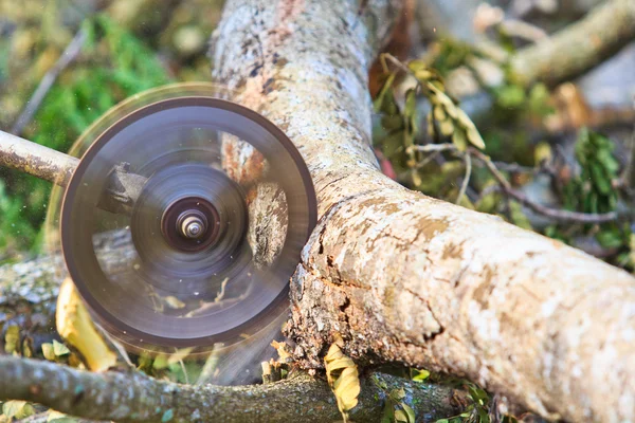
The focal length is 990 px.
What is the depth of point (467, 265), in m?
0.772
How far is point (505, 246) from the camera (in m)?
0.764
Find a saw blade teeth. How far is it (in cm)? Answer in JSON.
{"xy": [184, 220], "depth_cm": 93.3}
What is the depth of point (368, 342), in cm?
86.8
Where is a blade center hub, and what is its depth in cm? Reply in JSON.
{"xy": [191, 224], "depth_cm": 92.9}
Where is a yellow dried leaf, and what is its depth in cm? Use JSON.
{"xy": [82, 329], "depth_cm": 80.6}
